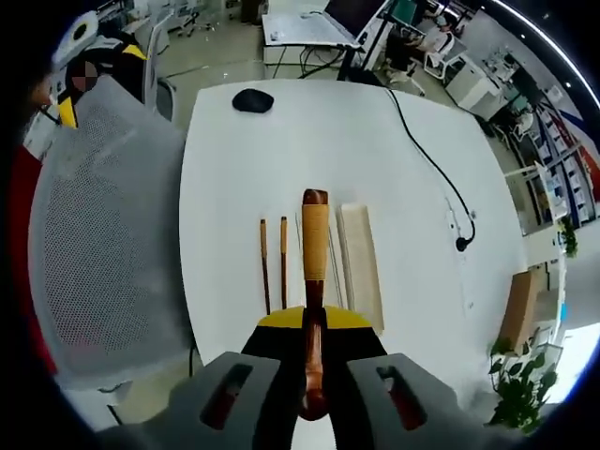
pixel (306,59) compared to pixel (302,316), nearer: pixel (302,316)
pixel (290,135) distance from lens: 39.4 centimeters
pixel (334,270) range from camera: 32.7 centimeters
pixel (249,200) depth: 33.8 centimeters
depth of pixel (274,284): 30.4 centimeters
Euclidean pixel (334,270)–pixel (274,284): 10.2 centimeters
